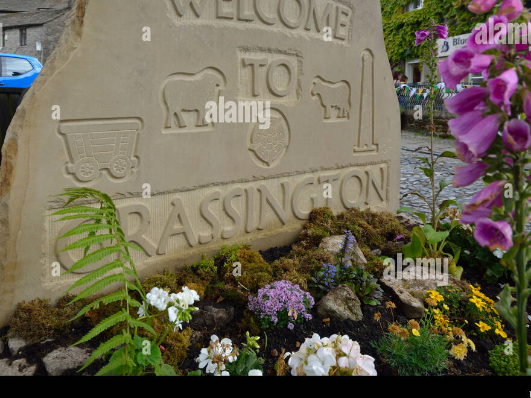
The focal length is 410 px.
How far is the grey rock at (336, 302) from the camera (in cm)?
221.5
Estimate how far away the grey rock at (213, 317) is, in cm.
217.2
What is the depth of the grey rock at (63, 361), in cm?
181.8
